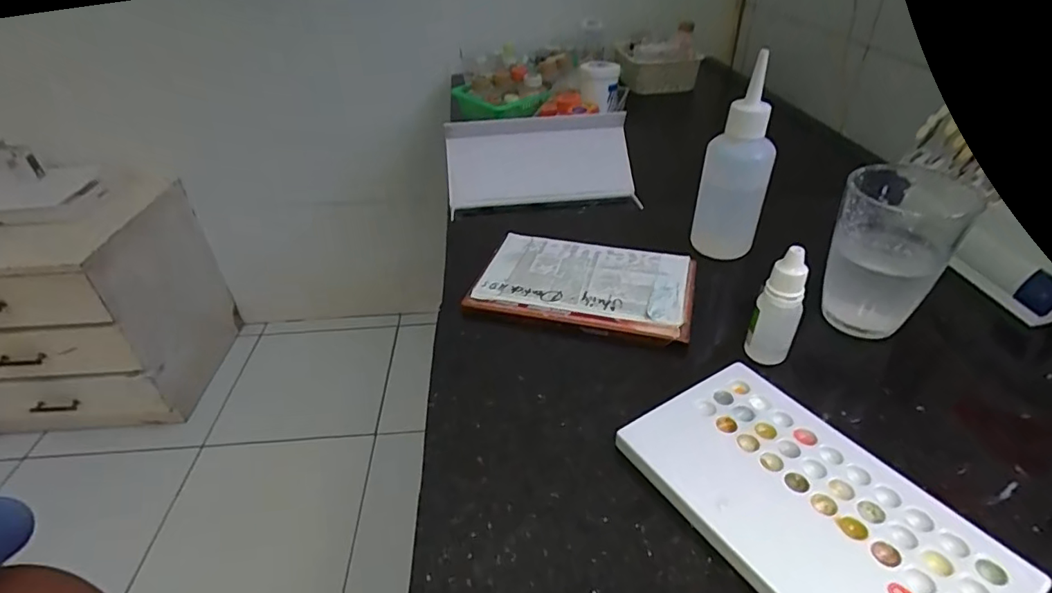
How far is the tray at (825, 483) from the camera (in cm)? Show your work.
Edges: (720, 370), (1041, 592)
Physical span ≈ 18.0 cm
Span in pixels = √((1041 − 720)² + (592 − 370)²) = 390 px
Focal length ≈ 530 px
Depth = focal length × physical span ÷ span in pixels = 530 × 18.0 ÷ 390 = 24.5 cm
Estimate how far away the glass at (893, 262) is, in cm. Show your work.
Edges: (936, 170), (834, 328)
Physical span ≈ 11.6 cm
Span in pixels = √((936 − 834)² + (328 − 170)²) = 188 px
Depth = focal length × physical span ÷ span in pixels = 530 × 11.6 ÷ 188 = 32.7 cm
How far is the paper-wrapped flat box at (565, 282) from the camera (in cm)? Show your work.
Edges: (475, 282), (692, 308)
Physical span ≈ 15.8 cm
Span in pixels = √((692 − 475)² + (308 − 282)²) = 219 px
Depth = focal length × physical span ÷ span in pixels = 530 × 15.8 ÷ 219 = 38.2 cm
